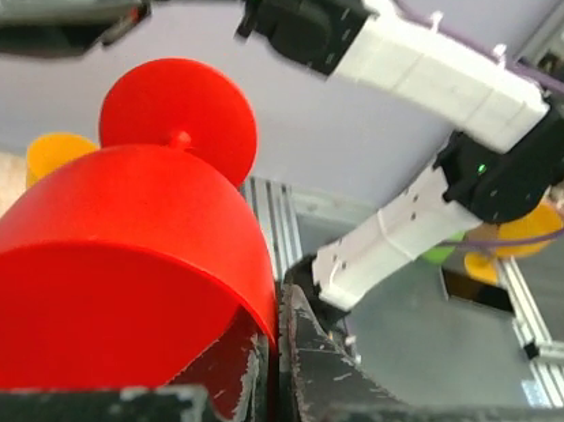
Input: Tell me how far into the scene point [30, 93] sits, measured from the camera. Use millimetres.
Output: 755 millimeters.
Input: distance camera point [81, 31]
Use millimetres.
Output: 297 millimeters.
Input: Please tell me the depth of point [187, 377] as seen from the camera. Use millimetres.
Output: 85 millimeters.
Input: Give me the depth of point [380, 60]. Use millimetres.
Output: 395 millimeters.
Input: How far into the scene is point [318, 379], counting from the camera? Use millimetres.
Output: 83 millimeters.
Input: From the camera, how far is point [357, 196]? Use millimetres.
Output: 997 millimeters.
